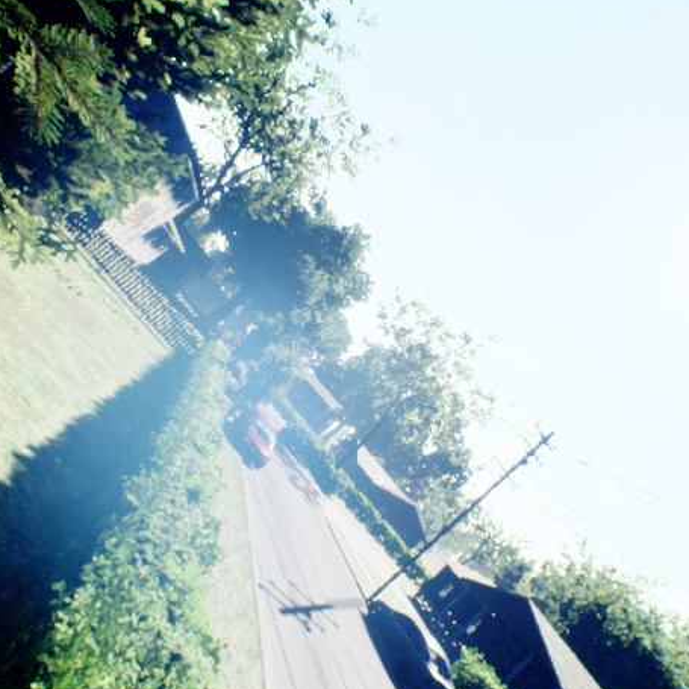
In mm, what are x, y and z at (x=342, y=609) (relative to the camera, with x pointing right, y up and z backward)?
(-72, -9453, -16705)

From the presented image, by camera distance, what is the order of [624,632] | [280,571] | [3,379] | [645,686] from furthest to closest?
[624,632] → [645,686] → [280,571] → [3,379]

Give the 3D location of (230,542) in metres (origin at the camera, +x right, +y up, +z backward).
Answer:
(-2.75, -4.81, -11.36)

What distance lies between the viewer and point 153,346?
901 inches

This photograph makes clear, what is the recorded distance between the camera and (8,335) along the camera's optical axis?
9.43 meters

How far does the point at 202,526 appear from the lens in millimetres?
5172

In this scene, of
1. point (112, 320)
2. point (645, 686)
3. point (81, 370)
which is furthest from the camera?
point (645, 686)

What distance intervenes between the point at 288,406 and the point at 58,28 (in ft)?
249

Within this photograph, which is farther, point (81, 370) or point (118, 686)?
point (81, 370)

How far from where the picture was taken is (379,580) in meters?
31.6

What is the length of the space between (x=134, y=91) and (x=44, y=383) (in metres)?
6.54

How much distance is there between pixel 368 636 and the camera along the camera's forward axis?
1707 centimetres

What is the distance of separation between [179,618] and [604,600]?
212ft

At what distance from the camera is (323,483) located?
45700 millimetres

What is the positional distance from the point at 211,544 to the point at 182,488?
183 centimetres

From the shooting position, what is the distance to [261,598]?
10.7m

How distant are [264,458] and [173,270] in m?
39.7

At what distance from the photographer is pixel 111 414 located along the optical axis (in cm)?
1114

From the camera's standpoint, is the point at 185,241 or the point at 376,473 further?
the point at 376,473

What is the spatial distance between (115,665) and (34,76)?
323 cm

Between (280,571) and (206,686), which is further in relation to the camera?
(280,571)

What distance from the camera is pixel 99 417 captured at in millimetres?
10357

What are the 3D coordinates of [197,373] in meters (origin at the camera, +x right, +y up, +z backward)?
(-4.68, -0.95, -15.23)
